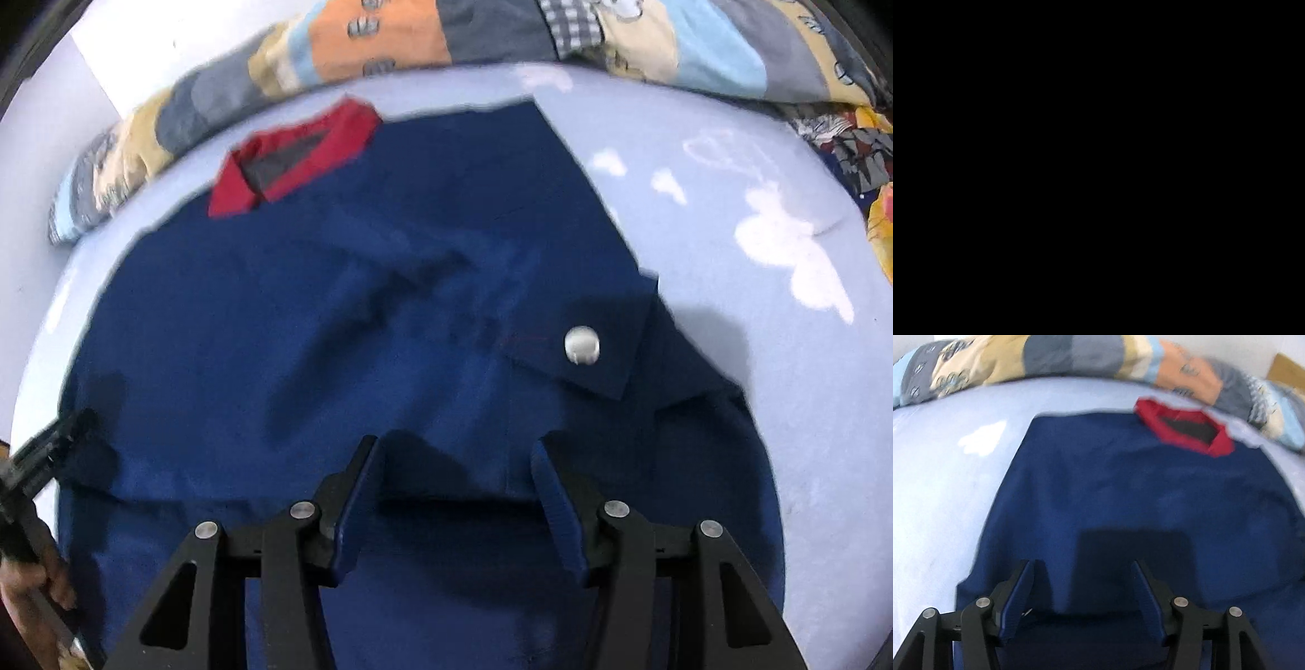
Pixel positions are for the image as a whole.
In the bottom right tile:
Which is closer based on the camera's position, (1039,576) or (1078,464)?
(1039,576)

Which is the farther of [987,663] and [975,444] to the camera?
[975,444]

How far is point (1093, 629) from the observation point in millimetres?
110

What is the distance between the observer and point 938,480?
0.182 metres

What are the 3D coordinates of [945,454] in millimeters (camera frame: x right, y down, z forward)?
(-214, -71, 212)

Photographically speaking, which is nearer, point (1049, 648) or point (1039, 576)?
point (1049, 648)

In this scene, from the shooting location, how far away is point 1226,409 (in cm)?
42.0

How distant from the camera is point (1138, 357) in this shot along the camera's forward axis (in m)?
0.362

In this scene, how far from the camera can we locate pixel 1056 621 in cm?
11.1

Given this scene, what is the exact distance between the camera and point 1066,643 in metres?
0.102

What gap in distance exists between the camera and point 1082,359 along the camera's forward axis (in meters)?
0.365

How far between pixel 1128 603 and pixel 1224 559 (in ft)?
0.310

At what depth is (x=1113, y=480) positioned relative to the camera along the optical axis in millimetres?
182

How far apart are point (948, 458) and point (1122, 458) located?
0.744ft

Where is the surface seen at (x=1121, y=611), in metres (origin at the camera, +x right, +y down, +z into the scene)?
(0.017, 0.071, 0.116)

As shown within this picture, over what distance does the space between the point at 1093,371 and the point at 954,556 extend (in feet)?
1.509

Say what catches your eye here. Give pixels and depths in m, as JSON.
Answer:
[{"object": "pale blue bed", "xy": [915, 501], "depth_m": 0.160}]

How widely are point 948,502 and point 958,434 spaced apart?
0.146 meters
